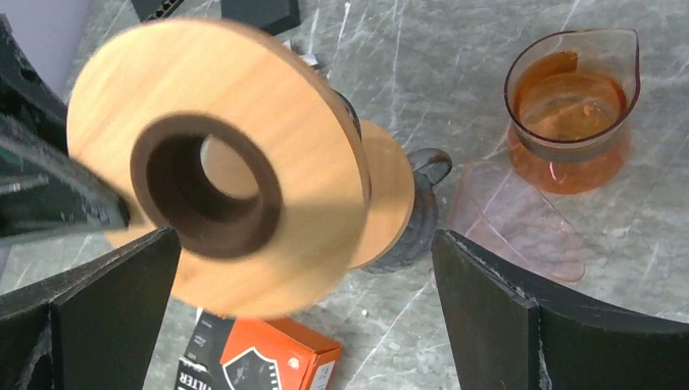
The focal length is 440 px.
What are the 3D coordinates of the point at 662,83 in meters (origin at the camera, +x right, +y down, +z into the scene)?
(0.254, -0.090, 0.362)

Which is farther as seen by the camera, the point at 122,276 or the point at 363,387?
the point at 363,387

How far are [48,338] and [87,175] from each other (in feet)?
0.351

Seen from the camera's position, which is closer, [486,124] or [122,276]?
[122,276]

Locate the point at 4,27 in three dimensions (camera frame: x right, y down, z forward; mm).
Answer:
(-151, -75, 185)

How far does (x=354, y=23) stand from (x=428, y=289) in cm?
29.8

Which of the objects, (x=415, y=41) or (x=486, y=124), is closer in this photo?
(x=486, y=124)

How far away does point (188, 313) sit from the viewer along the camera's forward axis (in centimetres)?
52.1

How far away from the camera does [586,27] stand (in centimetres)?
39.2

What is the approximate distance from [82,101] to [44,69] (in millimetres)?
706

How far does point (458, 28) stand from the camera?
0.441 meters

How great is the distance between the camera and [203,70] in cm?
13.9

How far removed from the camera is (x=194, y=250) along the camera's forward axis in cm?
17.6

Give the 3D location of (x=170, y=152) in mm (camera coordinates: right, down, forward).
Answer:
(-66, -16, 165)

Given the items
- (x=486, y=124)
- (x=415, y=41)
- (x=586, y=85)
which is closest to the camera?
(x=586, y=85)

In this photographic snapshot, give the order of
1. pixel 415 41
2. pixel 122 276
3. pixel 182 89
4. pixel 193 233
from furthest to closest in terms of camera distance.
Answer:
pixel 415 41
pixel 193 233
pixel 182 89
pixel 122 276

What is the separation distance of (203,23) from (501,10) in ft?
1.223

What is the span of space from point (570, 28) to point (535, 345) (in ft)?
1.307

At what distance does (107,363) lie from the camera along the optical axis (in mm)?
99

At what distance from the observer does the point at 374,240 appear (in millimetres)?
325

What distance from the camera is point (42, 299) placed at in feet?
0.266

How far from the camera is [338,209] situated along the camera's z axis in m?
0.155

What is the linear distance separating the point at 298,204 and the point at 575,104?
0.323m
